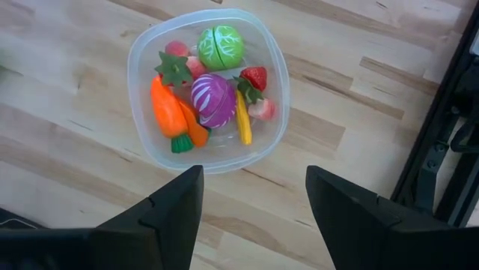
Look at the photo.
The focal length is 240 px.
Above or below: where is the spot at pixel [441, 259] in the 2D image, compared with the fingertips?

Below.

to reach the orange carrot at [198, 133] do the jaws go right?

No.

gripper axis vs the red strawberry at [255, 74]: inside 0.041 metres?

Yes.

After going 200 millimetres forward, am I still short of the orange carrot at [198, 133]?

No.

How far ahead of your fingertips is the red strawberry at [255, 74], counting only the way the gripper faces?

Approximately 0.179 metres.

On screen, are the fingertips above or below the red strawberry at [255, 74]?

Below.

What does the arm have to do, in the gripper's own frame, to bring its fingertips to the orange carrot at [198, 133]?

0.056 metres to the left, then 0.040 metres down, then 0.164 metres forward.

